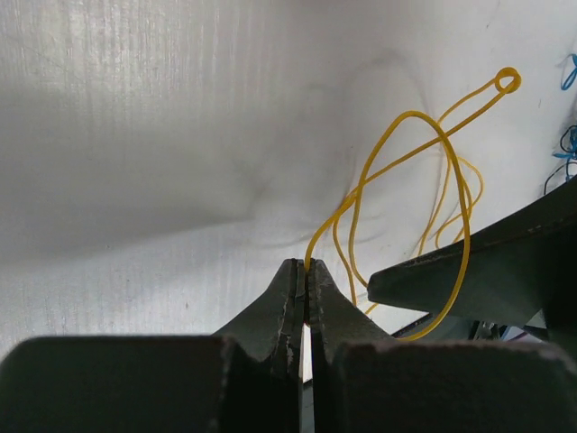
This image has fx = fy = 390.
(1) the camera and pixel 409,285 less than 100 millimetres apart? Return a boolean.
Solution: false
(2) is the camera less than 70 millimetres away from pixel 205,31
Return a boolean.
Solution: false
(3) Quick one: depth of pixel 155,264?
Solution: 137 millimetres.
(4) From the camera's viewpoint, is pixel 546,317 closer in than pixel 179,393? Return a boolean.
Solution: false
